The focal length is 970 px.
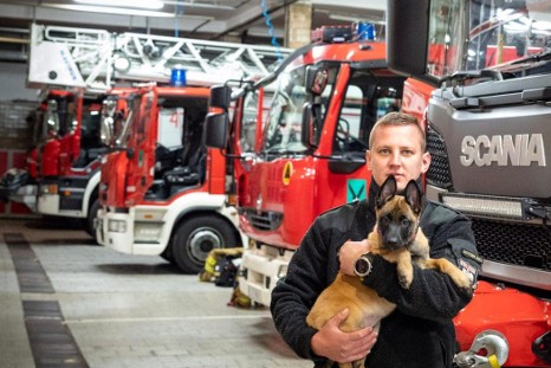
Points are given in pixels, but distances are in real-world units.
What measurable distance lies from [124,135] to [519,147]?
491 inches

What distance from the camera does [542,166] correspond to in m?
3.99

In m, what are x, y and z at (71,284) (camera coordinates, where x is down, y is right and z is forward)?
(1.43, -2.89, 14.12)

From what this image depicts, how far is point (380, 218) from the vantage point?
2.83 meters

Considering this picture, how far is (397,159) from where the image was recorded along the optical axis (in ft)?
9.60

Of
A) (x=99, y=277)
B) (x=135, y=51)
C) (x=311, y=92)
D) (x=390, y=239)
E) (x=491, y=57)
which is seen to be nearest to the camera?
(x=390, y=239)

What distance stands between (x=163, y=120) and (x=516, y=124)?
13708 millimetres

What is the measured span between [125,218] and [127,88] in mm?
3626

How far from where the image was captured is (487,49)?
16.5 feet

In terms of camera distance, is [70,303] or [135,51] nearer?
[70,303]

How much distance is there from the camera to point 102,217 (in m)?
15.9

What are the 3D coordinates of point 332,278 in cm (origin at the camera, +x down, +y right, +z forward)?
(31, 19, 315)

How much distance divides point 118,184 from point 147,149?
735 mm

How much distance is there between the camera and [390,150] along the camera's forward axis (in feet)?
9.62

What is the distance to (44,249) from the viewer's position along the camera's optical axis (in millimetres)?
19806

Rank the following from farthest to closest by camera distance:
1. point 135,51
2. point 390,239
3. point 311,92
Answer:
point 135,51 → point 311,92 → point 390,239

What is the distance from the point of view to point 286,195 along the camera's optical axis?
30.4 feet

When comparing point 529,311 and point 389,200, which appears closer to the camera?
point 389,200

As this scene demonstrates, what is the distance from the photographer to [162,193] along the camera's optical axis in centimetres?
1548

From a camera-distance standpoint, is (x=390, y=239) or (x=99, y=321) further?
(x=99, y=321)

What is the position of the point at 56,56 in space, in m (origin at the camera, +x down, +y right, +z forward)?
(-2.36, -4.03, 18.33)

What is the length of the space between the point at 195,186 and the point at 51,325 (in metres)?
4.90

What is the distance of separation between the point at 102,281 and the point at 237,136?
401cm
